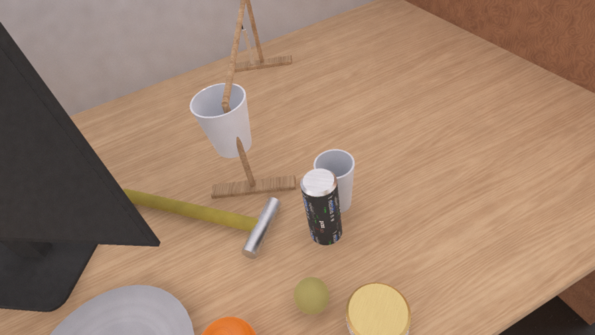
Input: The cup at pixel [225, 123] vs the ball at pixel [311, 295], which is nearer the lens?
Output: ball
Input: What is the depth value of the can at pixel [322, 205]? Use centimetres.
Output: 54.3
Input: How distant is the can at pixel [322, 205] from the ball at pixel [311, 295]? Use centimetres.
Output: 12.3
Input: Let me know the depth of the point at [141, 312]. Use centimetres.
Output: 57.9
